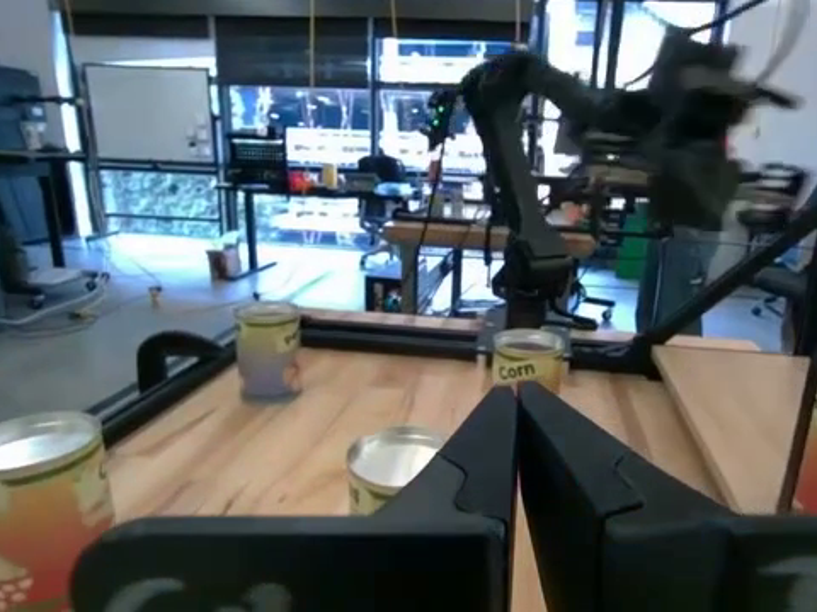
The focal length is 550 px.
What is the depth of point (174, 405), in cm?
57.8
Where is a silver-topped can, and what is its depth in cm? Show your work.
Position in the image: (269, 320)
Opposite edges: (268, 301), (268, 398)
Apparent span = 398 - 301 = 97 px
True span ≈ 10.3 cm
Depth = focal length * true span / apparent span = 550 * 10.3 / 97 = 58.4 cm
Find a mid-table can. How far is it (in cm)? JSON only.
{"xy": [390, 456], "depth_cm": 31.7}
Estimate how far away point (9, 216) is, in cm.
363.2
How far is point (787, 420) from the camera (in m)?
0.50
